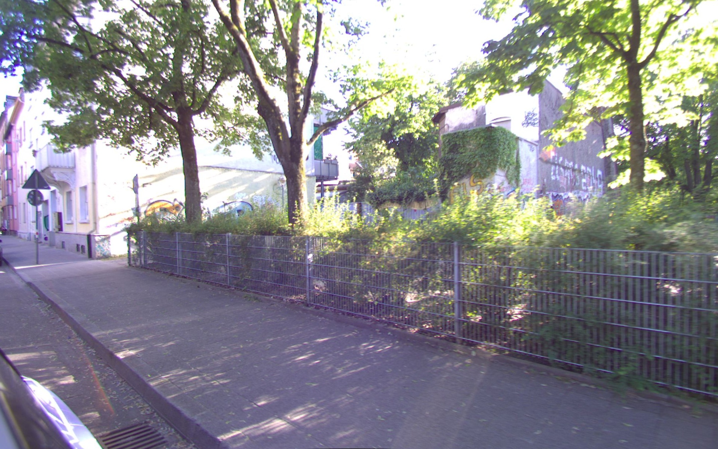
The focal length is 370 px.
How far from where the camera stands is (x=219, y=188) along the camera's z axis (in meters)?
18.3

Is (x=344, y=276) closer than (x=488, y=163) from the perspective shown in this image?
Yes

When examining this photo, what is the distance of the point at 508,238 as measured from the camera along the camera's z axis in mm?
3821

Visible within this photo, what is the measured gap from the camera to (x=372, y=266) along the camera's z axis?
523cm

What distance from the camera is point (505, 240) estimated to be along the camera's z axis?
148 inches

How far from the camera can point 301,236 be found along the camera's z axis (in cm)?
611

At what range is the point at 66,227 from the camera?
1936 centimetres

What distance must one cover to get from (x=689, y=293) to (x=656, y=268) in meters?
0.34

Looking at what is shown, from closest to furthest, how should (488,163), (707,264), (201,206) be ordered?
(707,264)
(201,206)
(488,163)

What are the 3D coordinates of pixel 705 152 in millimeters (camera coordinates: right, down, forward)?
(35310, -6935, 37448)

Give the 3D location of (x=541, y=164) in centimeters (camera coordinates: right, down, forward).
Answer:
(942, -287, 1871)

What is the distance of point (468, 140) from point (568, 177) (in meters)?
10.5

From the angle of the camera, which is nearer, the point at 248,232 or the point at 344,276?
the point at 344,276

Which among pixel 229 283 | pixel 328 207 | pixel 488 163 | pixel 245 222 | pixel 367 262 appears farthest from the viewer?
pixel 488 163

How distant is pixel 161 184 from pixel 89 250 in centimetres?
375

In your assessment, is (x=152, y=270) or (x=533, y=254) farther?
(x=152, y=270)

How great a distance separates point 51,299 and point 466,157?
13724mm

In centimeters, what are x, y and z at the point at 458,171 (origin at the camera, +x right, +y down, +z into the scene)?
(434, -207, 1538)

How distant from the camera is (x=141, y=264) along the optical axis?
37.2 feet

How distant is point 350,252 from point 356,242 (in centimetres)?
19

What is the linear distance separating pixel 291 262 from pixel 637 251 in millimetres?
4860

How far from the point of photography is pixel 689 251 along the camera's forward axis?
3195 millimetres

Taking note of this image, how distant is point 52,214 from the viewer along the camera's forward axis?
22.6 meters
